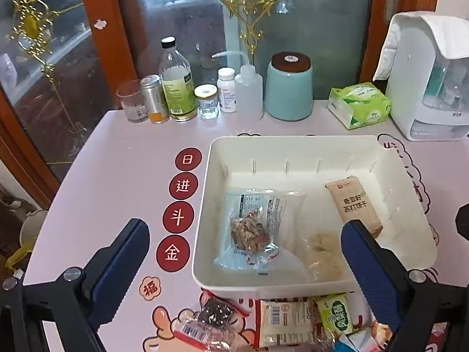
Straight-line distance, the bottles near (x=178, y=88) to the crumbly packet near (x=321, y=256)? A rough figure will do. About 44 centimeters
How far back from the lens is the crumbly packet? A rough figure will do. About 31 centimeters
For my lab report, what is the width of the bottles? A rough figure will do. About 7 centimeters
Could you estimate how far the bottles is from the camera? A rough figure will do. About 53 centimeters
